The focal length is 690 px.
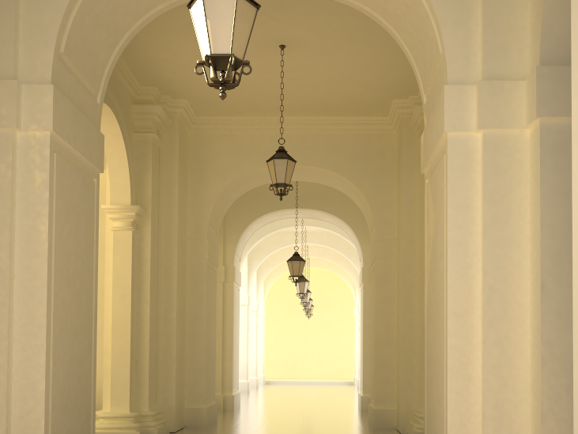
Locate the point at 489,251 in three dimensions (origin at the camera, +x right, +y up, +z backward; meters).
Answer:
(1.76, -0.30, -6.07)

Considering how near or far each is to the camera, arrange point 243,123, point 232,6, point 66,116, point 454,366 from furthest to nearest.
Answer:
1. point 243,123
2. point 66,116
3. point 454,366
4. point 232,6

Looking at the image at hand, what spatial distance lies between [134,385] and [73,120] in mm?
6895

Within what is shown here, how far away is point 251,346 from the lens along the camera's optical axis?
31.6 metres

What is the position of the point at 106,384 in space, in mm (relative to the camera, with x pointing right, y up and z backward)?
(-3420, -3116, -12741)

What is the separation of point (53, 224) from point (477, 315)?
157 inches

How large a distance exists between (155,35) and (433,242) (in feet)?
21.8

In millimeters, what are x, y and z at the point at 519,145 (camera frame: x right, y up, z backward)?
(2045, 628, -6246)

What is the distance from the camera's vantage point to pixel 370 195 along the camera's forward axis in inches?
591

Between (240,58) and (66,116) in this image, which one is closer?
(240,58)

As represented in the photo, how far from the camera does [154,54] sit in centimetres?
1237

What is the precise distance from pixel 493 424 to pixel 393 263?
8.97 meters

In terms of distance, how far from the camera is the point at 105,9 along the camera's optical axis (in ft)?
24.4

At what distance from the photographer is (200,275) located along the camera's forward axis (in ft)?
48.7

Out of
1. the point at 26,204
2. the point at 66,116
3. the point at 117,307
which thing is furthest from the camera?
the point at 117,307

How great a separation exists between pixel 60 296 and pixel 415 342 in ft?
27.5

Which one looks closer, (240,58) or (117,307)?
(240,58)

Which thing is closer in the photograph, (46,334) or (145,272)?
(46,334)

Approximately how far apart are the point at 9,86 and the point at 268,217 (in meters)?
13.8

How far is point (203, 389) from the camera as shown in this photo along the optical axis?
1437cm

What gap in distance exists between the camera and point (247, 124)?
50.3 feet

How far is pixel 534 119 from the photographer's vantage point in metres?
6.00

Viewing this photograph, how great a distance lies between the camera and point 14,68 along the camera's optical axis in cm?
662
